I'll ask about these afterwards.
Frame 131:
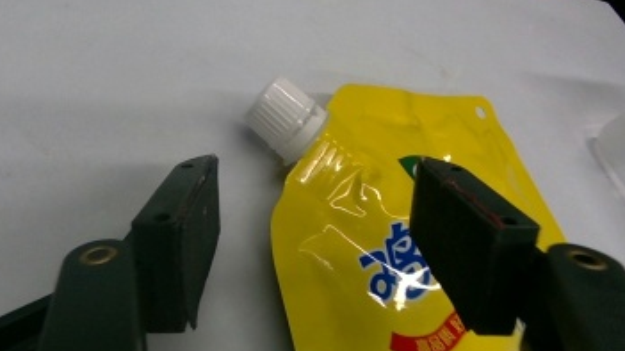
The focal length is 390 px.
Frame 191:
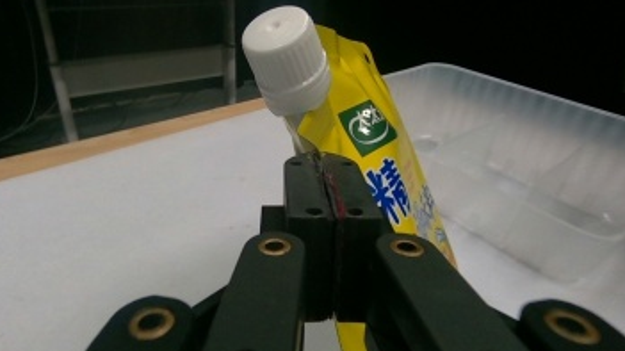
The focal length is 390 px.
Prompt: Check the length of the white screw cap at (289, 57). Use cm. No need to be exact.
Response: ~4 centimetres

